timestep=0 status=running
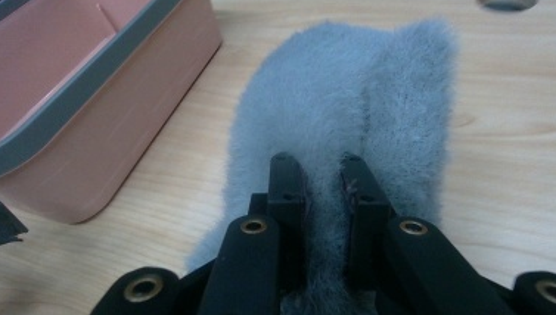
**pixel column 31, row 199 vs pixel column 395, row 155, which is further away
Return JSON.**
{"estimate": "pixel column 31, row 199"}

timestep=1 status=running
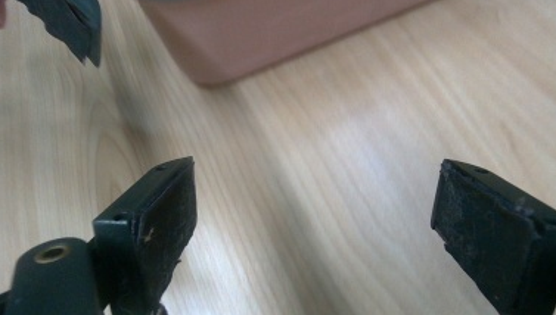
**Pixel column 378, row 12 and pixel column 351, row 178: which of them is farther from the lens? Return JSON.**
{"estimate": "pixel column 378, row 12"}

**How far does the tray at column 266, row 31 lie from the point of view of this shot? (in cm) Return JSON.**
{"estimate_cm": 19.2}

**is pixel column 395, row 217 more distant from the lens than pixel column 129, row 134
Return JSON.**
{"estimate": false}

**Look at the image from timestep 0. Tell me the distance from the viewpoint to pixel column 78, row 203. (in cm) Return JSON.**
{"estimate_cm": 22.6}

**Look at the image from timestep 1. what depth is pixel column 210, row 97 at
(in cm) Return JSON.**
{"estimate_cm": 21.6}

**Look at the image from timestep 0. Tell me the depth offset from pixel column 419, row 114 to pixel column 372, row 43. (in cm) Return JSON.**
{"estimate_cm": 3.8}

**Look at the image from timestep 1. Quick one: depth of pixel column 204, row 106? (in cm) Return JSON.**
{"estimate_cm": 21.3}

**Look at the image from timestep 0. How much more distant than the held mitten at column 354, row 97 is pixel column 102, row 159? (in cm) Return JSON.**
{"estimate_cm": 10.6}

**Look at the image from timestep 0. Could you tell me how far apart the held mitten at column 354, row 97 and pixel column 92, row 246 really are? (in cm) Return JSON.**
{"estimate_cm": 21.0}

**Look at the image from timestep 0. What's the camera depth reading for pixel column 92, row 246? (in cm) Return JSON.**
{"estimate_cm": 22.8}

